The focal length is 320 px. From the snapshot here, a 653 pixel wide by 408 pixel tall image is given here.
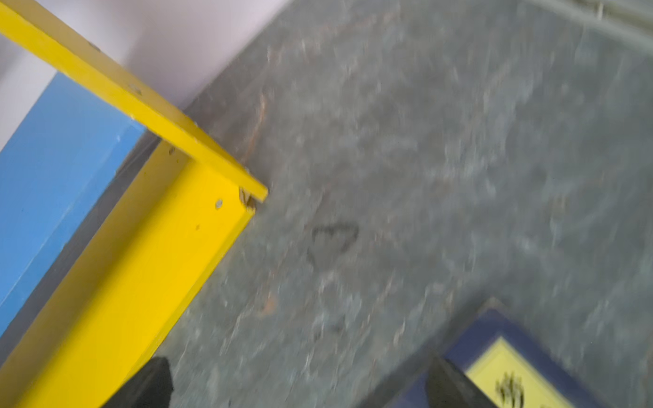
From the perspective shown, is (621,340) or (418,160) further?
(418,160)

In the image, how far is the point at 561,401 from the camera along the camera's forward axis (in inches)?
6.47

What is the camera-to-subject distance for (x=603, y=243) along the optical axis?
185 mm

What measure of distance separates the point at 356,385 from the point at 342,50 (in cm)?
27.6

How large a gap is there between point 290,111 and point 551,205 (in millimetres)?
230

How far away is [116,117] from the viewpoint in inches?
7.79

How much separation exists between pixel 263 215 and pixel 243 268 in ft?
0.158

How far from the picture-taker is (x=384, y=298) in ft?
0.730

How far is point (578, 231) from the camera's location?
7.52 inches

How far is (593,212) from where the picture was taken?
0.627 feet

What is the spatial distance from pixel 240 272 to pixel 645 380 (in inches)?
10.02

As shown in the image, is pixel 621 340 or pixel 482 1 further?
pixel 482 1

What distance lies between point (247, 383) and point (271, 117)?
236 millimetres

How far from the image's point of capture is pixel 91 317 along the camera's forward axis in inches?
13.04

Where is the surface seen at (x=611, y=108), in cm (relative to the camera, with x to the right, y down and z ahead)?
(16.7, -5.3, 20.3)

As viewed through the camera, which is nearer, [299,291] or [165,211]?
[299,291]

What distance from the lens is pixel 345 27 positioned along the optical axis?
32.8 cm

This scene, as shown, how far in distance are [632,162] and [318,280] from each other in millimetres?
198

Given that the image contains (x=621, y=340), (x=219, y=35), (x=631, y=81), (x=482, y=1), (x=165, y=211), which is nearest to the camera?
(x=621, y=340)

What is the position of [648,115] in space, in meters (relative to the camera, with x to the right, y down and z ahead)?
(0.178, -0.047, 0.195)

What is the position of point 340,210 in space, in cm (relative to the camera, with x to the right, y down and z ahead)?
(1.0, 0.5, 25.8)

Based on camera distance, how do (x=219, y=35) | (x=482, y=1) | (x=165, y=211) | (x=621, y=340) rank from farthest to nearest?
(x=219, y=35) > (x=165, y=211) > (x=482, y=1) > (x=621, y=340)

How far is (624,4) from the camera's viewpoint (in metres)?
0.219
